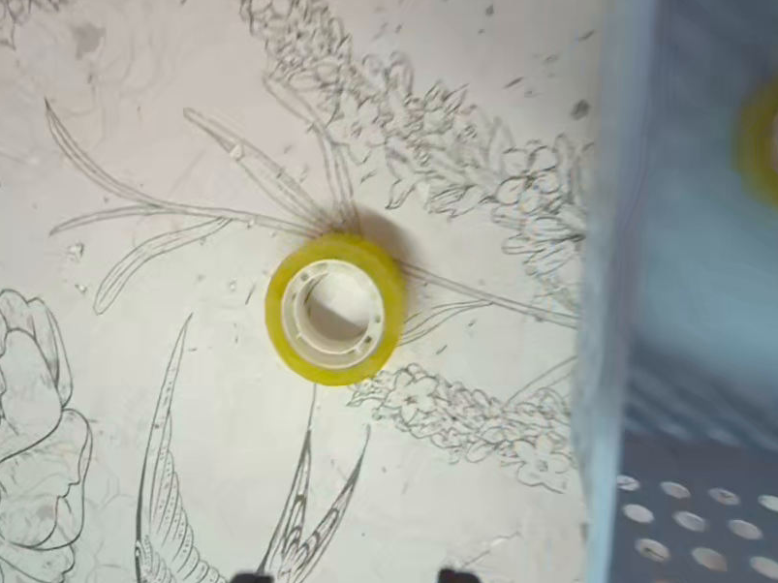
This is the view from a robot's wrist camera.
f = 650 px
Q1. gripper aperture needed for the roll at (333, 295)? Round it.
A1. Approx. 5 centimetres.

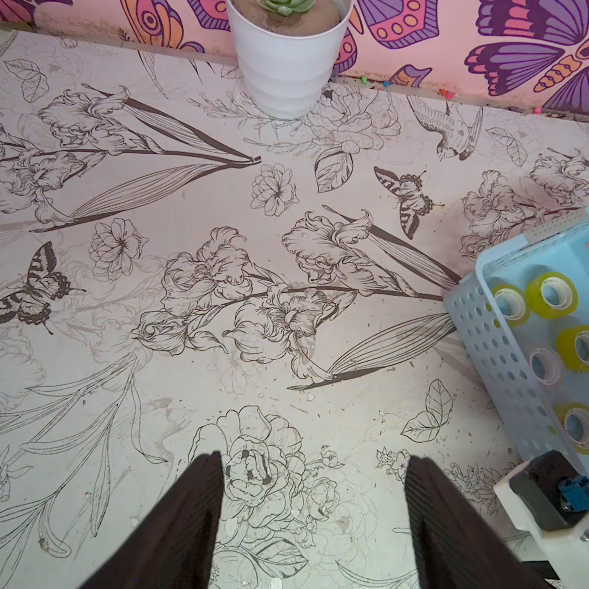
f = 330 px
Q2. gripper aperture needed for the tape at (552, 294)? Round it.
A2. Approx. 5 centimetres.

